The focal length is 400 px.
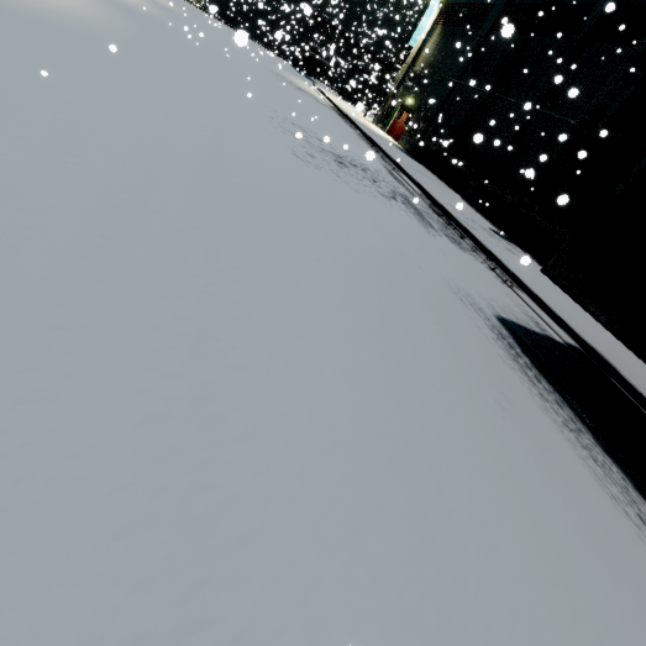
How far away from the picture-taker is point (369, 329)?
4829mm

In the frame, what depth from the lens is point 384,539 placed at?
2.70 meters

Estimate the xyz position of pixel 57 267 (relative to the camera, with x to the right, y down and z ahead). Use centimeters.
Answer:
(-206, -44, 299)

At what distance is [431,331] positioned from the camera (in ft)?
18.7

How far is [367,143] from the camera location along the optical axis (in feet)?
68.0

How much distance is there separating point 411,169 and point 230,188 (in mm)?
15239

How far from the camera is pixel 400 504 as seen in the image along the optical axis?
2.98 meters

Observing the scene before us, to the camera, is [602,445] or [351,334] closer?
[351,334]

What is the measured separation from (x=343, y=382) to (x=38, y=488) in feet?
8.00

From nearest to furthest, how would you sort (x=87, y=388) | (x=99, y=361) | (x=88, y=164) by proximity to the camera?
(x=87, y=388)
(x=99, y=361)
(x=88, y=164)

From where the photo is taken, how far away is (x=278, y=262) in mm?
4938

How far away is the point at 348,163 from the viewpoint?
13151 millimetres

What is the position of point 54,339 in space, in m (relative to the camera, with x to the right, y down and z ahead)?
(-1.74, 0.10, 2.53)

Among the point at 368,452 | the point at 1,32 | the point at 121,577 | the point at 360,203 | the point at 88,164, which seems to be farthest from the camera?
the point at 360,203

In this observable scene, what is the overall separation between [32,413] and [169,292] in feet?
5.00

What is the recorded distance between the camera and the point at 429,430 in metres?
3.86

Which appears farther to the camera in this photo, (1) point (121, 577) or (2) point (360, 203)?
(2) point (360, 203)

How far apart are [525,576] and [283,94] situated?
21322mm

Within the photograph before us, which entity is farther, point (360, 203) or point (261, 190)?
point (360, 203)

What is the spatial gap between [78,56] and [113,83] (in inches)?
43.7

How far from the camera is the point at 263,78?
67.1 feet

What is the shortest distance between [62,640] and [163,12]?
28244 mm

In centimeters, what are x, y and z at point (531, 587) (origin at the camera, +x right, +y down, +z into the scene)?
(152, 192, 305)
